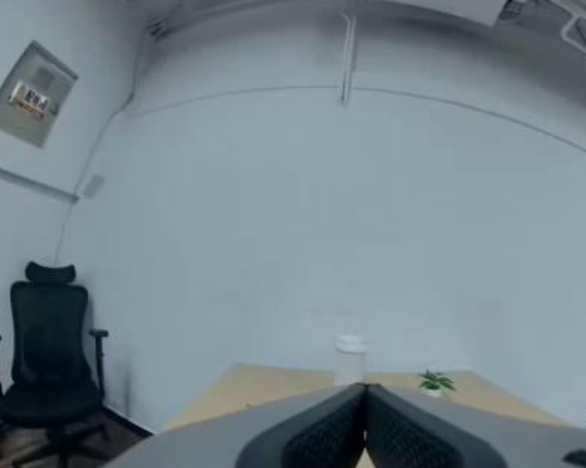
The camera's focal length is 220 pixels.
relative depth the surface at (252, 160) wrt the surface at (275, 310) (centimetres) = 20
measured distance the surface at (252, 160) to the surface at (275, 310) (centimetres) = 73
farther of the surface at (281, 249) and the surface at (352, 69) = surface at (352, 69)
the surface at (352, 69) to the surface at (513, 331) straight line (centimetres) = 163
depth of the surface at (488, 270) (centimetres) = 73
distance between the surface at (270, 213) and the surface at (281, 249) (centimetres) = 17
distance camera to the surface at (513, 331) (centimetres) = 62
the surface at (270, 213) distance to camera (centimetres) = 107
